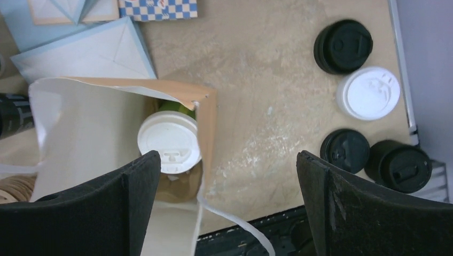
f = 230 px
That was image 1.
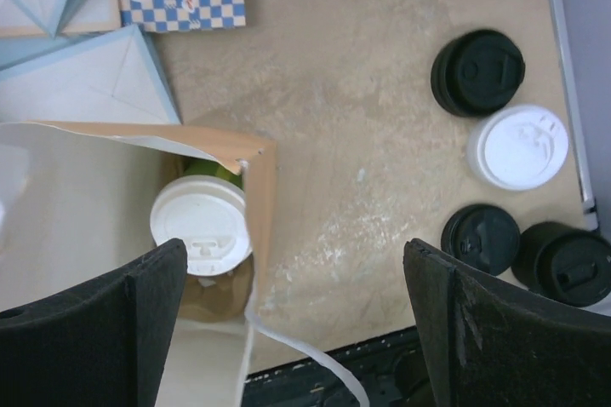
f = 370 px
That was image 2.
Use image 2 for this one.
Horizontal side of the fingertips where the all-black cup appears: right
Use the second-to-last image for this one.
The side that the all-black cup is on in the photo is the right.
